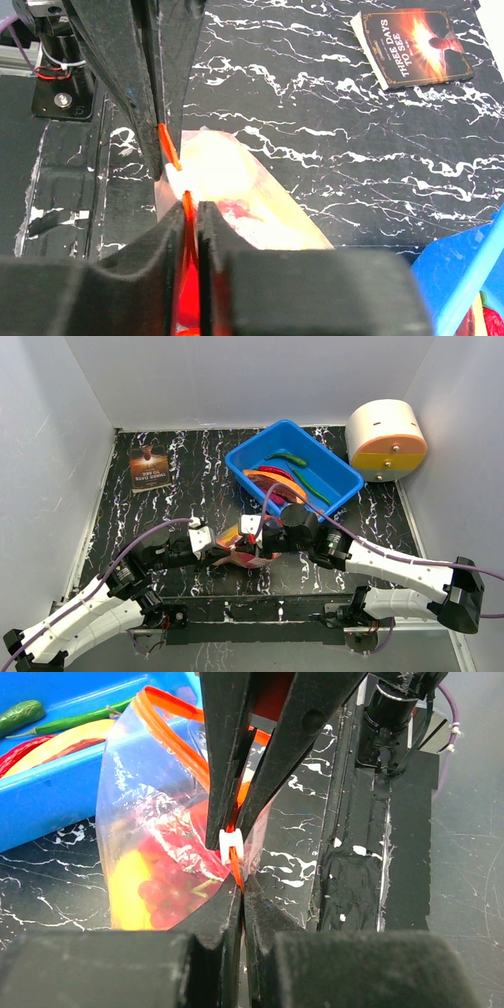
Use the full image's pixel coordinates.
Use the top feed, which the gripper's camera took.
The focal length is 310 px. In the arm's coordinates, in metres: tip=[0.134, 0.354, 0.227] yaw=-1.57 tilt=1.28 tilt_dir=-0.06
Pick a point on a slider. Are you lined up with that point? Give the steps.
Slider: pixel (173, 175)
Where the gripper would land if lowered straight down: (161, 258)
Error right in the picture ≈ -0.012 m (measured parallel to the ground, though from here the point appears right of the landing spot)
Error up in the picture ≈ 0.007 m
Picture right, in the arm's axes = (cos(yaw), sin(yaw)) = (cos(-1.57), sin(-1.57)) = (0.001, -1.000)
Picture up, in the arm's axes = (-sin(yaw), cos(yaw)) = (1.000, 0.001)
Move = error right × picture right + error up × picture up = -0.012 × (0.001, -1.000) + 0.007 × (1.000, 0.001) = (0.007, 0.012) m
Goal = tip + move = (0.134, 0.354) + (0.007, 0.012) = (0.141, 0.366) m
Distance to move = √(0.007² + 0.012²) = 0.014 m
Lined up (within 0.02 m)? 0.014 < 0.02, so yes
